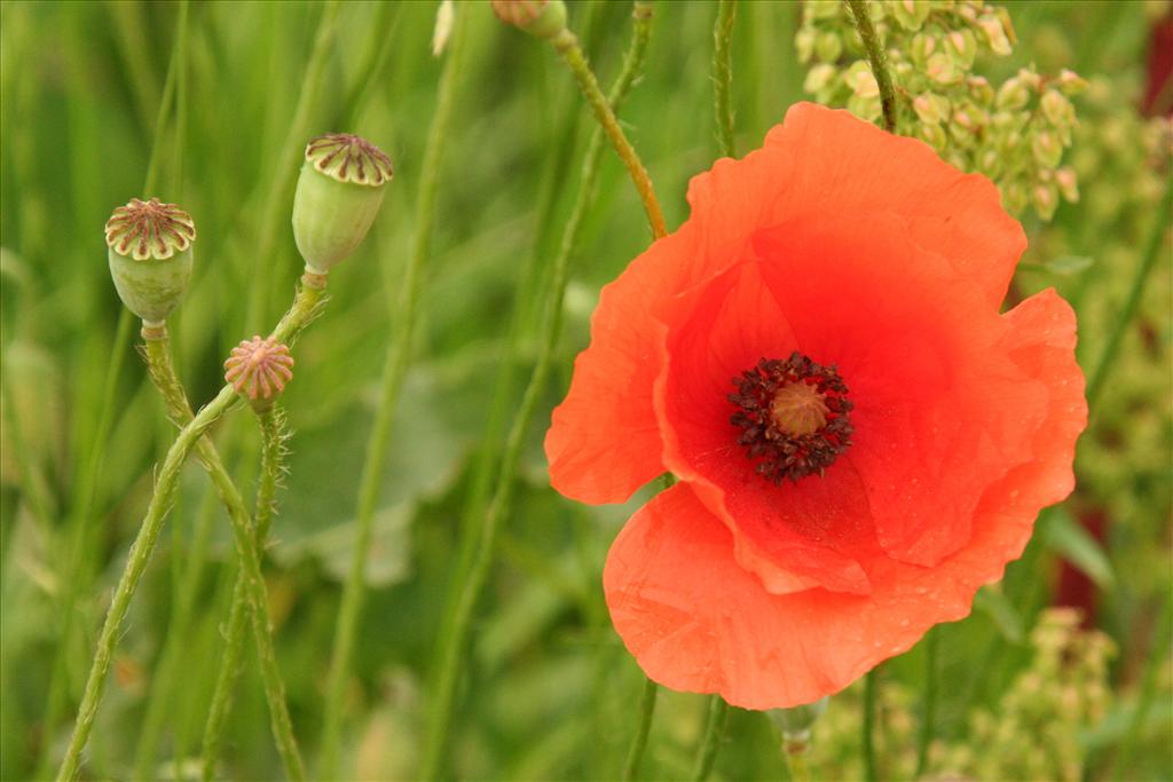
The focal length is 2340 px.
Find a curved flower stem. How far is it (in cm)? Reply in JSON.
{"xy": [609, 123], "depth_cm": 26.5}
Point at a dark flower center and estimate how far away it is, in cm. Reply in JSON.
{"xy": [792, 417], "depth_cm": 31.1}
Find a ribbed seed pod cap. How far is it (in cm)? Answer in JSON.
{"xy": [337, 197], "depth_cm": 26.3}
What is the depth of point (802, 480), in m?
0.320
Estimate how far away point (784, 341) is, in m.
0.325
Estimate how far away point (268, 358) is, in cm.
24.9
